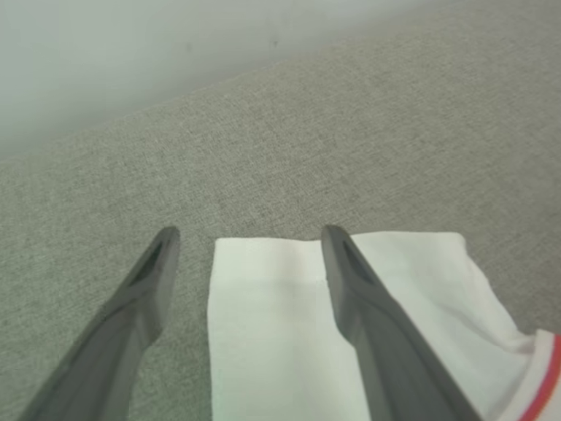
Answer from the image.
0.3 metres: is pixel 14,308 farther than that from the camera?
no

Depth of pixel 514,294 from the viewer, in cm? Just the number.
15.4

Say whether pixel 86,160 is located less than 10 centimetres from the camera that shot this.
no

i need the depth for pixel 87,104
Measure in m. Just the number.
0.313

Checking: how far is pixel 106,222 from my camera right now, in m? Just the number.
0.159

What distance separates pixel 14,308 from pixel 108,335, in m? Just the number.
0.099

